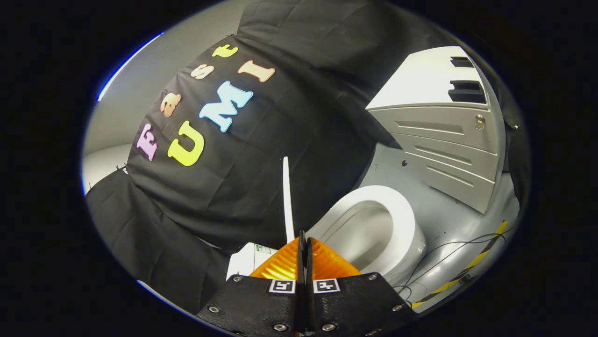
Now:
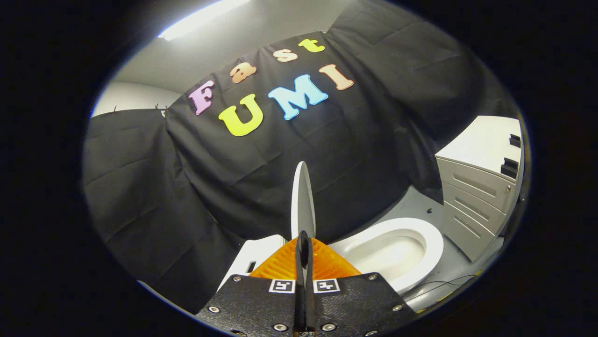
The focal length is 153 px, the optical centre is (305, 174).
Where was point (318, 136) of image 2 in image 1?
[258, 135]
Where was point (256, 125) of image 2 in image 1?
[201, 149]
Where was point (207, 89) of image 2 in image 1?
[148, 133]
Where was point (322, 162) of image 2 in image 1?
[273, 156]
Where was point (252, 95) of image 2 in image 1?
[186, 122]
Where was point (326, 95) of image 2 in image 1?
[251, 93]
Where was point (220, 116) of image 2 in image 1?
[169, 153]
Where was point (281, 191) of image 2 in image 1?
[250, 198]
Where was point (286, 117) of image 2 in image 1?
[222, 129]
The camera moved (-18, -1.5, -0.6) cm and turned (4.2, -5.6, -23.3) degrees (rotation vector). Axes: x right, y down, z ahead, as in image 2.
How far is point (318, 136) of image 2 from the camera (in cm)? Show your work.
In image 1: (258, 135)
Lens distortion: too large to triangulate
Depth by eye ≈ 103.0 cm
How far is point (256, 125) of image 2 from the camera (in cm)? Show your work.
In image 1: (201, 149)
Lens distortion: too large to triangulate
Depth by eye ≈ 98.9 cm
